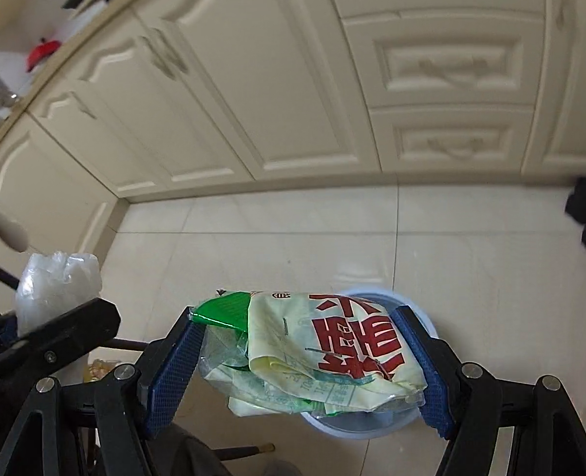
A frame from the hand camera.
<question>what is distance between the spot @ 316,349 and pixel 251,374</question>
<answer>approx. 22 mm</answer>
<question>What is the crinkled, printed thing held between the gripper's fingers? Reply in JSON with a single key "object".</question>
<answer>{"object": "plastic bag or wrapper"}</answer>
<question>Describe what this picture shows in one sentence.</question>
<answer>A black gripper holds a crumpled, printed plastic bag or wrapper above a pale tiled floor, with a round blue and white object below and cream cabinets behind.</answer>
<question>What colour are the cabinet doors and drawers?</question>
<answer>The cabinet doors and drawers are cream.</answer>
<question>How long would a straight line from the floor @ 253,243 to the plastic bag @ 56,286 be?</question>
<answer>approx. 845 mm</answer>
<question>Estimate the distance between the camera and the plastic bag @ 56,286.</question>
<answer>approx. 112 mm</answer>
